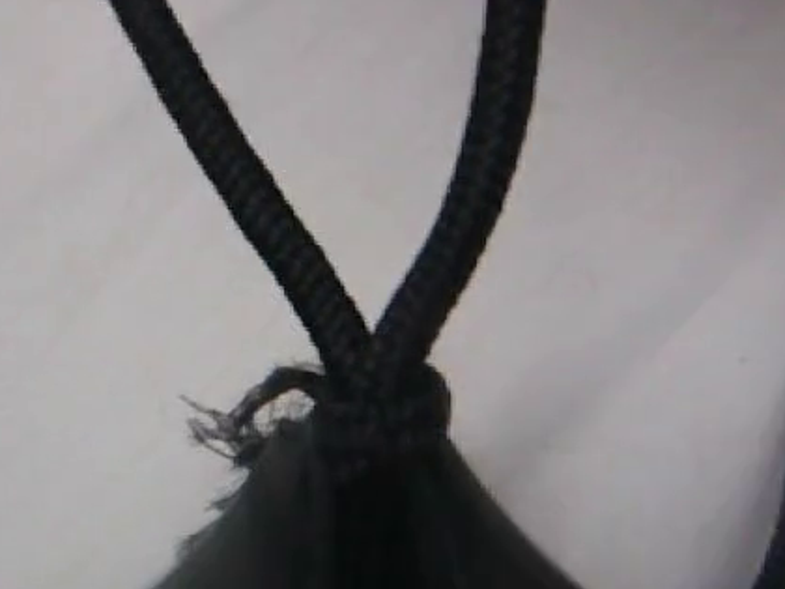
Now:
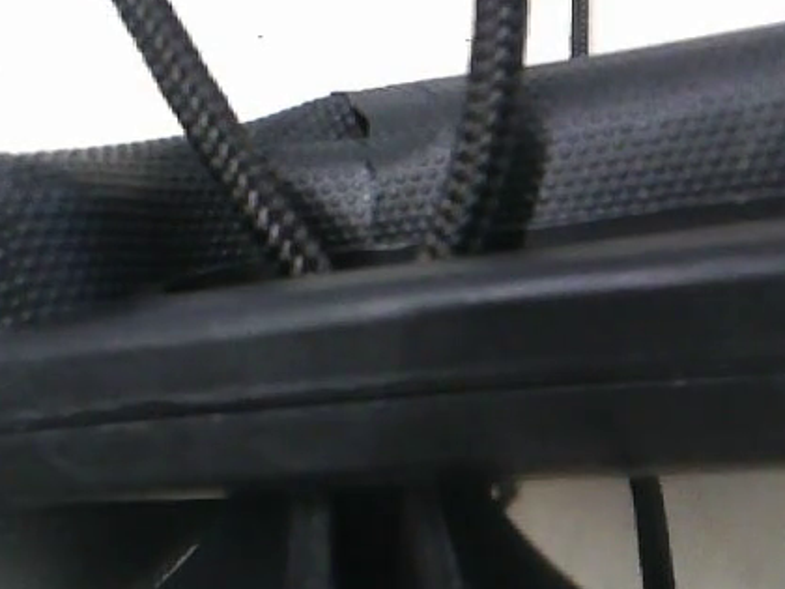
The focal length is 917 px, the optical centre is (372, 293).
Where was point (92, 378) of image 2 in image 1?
out of view
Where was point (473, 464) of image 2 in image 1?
moved
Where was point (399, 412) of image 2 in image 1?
moved
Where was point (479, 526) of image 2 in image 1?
on the gripper
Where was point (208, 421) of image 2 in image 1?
out of view
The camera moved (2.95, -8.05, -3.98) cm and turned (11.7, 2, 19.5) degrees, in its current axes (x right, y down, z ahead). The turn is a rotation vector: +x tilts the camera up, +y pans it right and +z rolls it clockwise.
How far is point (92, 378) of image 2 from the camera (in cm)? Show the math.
Same point in image 1: out of view, so can't triangulate
Depth by eye ≈ 8.9 cm
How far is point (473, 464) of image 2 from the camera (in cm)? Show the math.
Same point in image 1: it moved, so can't triangulate
Depth by eye ≈ 8.3 cm
